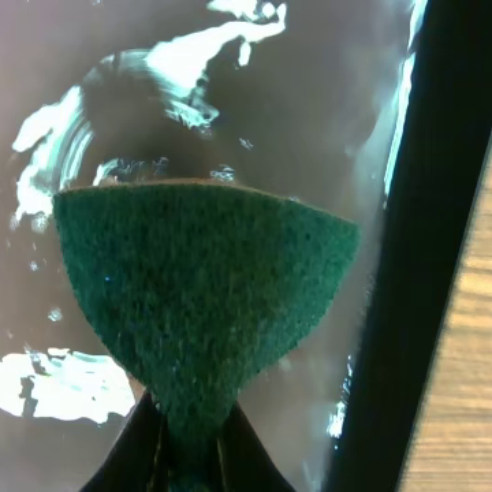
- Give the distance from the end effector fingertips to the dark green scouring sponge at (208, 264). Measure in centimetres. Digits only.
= 3.8
